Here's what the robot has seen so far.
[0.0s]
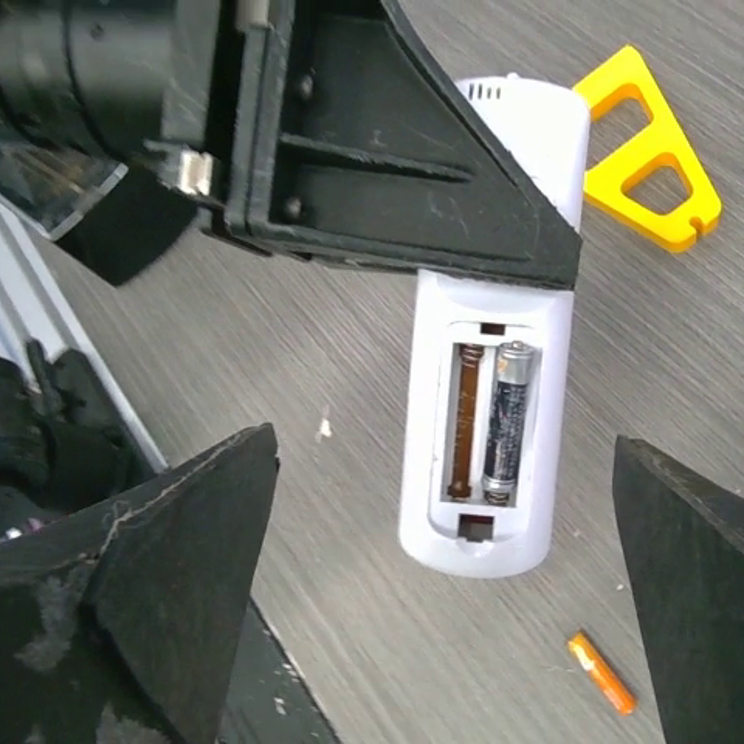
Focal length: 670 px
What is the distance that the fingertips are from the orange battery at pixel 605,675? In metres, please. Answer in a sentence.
The orange battery at pixel 605,675 is located 0.238 m from the end effector's fingertips.
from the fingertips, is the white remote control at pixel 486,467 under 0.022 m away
No.
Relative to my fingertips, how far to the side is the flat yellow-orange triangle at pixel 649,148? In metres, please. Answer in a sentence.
The side-to-side move that centers the gripper on the flat yellow-orange triangle at pixel 649,148 is 0.115 m right.
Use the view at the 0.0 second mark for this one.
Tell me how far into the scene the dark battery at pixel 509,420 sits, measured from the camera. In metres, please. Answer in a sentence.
The image puts the dark battery at pixel 509,420 at a depth of 0.186 m.
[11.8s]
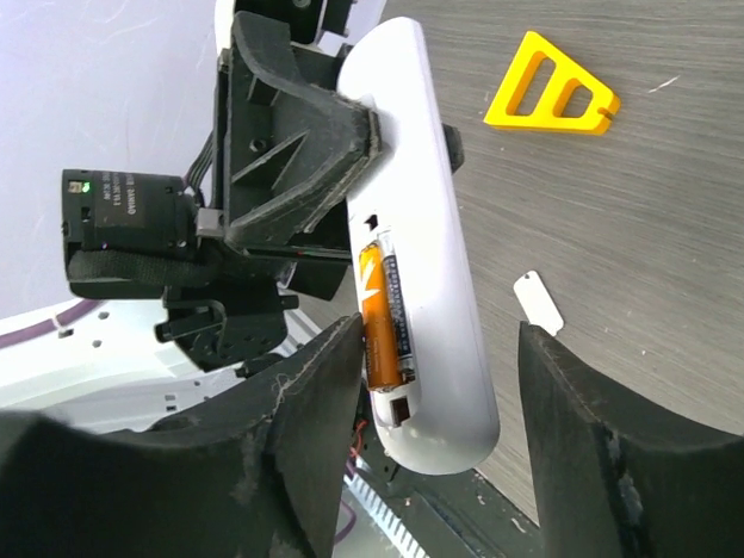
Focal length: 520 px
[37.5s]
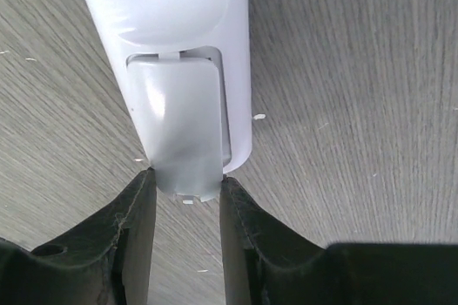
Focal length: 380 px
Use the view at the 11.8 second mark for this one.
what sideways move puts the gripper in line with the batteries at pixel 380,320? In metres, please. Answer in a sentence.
The arm's lateral step to align the jaws with the batteries at pixel 380,320 is 0.017 m left.
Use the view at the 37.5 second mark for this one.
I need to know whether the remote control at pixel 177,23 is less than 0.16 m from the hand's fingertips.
Yes.
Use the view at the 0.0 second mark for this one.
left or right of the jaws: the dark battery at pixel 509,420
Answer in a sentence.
Relative to the gripper, the dark battery at pixel 509,420 is on the right.
